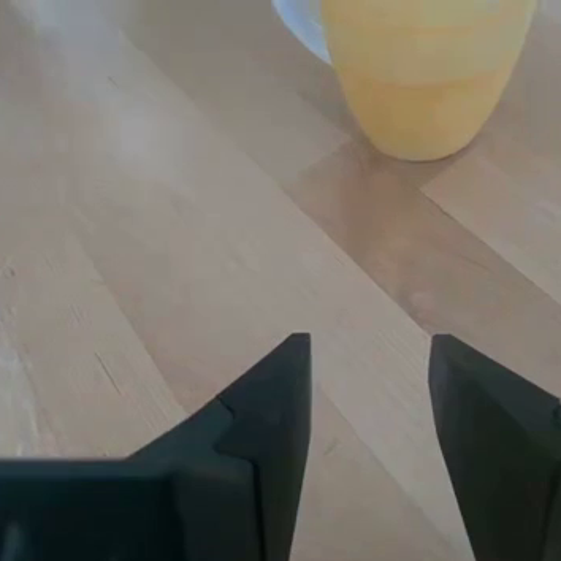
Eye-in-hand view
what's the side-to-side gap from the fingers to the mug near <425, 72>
2.7 cm right

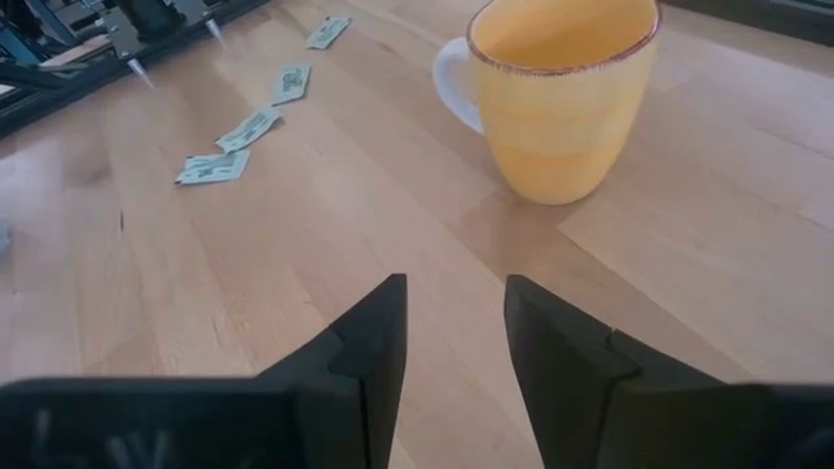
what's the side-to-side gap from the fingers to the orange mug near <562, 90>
5.1 cm right

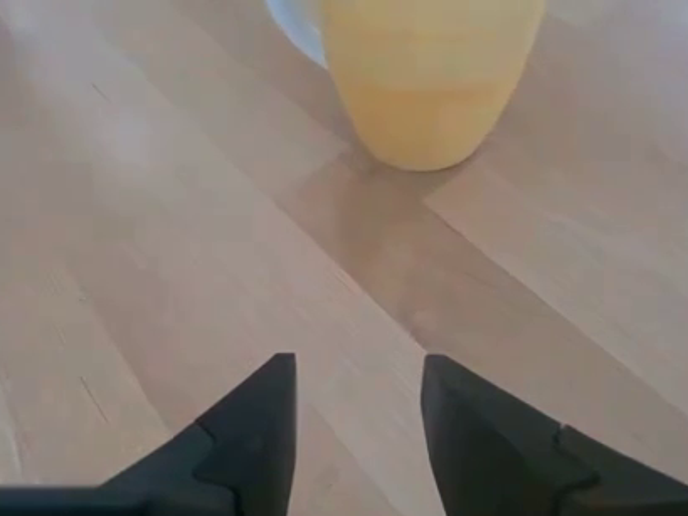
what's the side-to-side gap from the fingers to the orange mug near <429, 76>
3.1 cm right

